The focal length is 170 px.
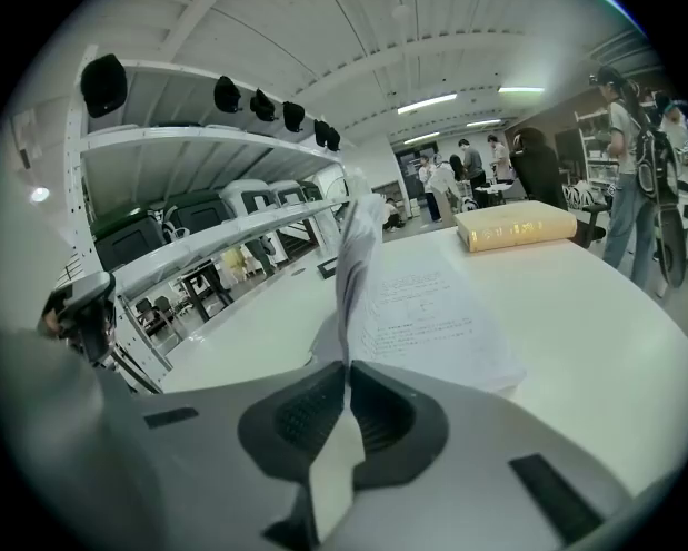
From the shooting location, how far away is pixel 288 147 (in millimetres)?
862

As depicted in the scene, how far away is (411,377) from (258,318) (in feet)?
1.210

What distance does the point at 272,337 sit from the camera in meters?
0.262

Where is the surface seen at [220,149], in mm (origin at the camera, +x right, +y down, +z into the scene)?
(-601, -609, 593)

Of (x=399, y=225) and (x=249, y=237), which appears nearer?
(x=249, y=237)

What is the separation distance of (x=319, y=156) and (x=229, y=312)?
132.4 cm

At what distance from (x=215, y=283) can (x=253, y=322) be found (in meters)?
2.374

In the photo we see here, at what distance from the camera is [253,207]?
80.8cm

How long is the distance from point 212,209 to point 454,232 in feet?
3.005

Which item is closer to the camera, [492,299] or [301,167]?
[492,299]

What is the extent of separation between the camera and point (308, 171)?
1538mm

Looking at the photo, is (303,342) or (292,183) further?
(292,183)

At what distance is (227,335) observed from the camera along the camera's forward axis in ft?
1.089

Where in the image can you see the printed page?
[428,313]

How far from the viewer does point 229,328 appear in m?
0.364

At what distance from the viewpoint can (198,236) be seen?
0.417 m

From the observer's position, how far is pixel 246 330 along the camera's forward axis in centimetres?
32.5

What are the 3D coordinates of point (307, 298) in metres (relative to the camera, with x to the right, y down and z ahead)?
(-0.081, 0.051, 0.362)
